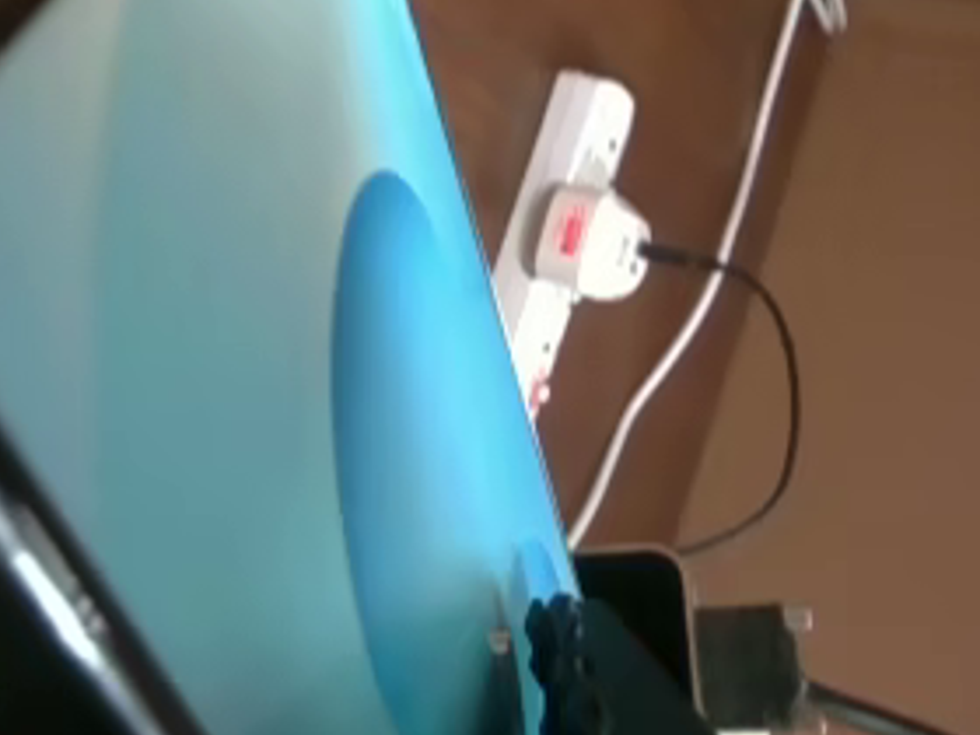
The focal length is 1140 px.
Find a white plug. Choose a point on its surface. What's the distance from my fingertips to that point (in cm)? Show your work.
Where the fingertips would meet: at (446, 653), depth ≈ 9.5 cm
White plug: at (589, 225), depth ≈ 51.5 cm
Forward = object depth - fingertip depth = 51.5 - 9.5 = 42.0 cm
Right of the fingertips ≈ 6.1 cm
Down from the fingertips ≈ -4.5 cm
Straight-line distance = √(forward² + right² + down²) = √(42.0² + 6.1² + (-4.5)²) = 42.7 cm
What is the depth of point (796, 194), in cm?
89.9
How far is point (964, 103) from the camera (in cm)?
85.6
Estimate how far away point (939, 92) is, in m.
0.865
